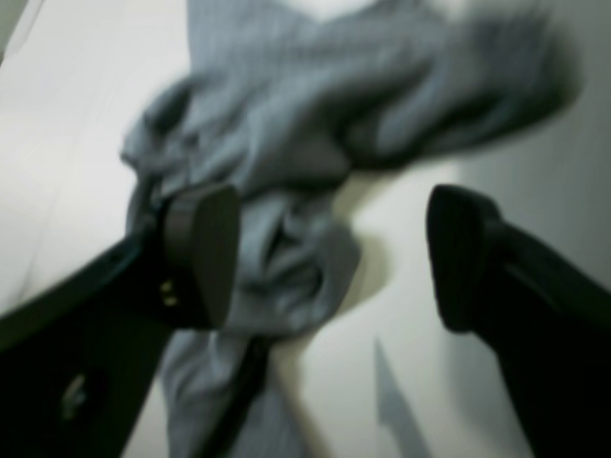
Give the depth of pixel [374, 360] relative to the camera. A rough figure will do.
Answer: About 225 mm from the camera.
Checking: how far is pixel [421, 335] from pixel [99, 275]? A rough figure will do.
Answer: My estimate is 194 mm.
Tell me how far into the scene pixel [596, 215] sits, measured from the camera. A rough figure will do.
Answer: I'd estimate 190 mm.
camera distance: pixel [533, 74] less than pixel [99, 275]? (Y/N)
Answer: N.
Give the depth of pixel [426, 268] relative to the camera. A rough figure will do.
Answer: About 225 mm from the camera.
